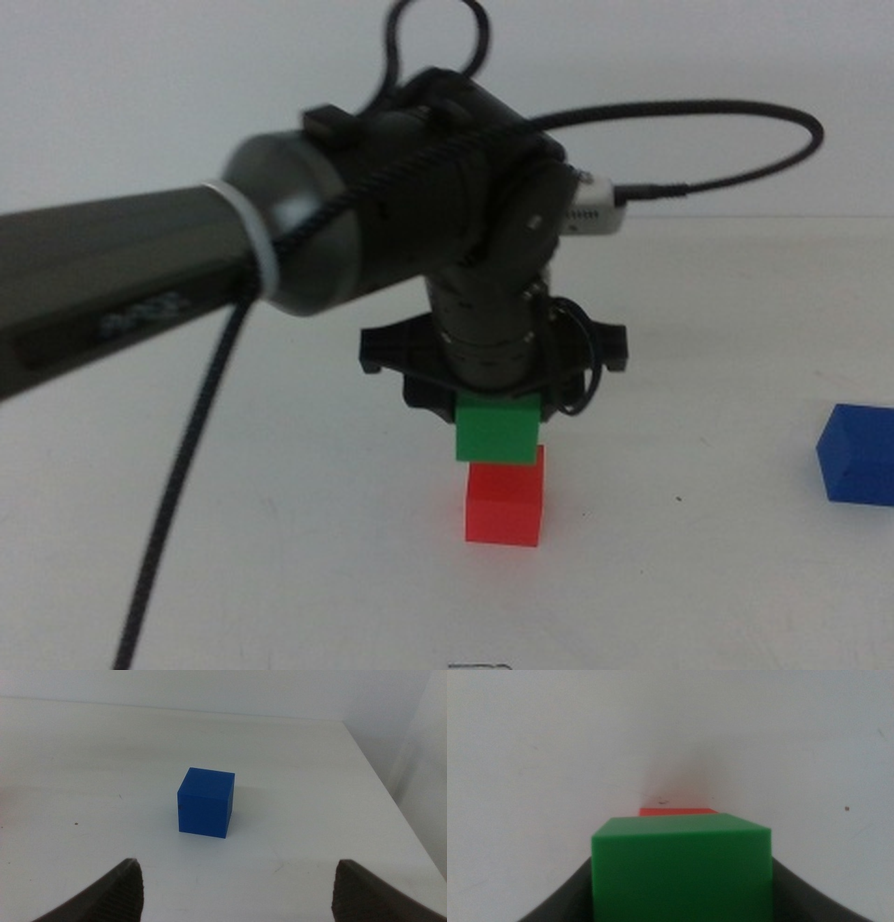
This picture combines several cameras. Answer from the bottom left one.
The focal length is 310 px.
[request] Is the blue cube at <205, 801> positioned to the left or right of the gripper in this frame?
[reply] Left.
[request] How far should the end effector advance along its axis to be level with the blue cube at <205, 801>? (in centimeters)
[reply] 18.0 centimeters.
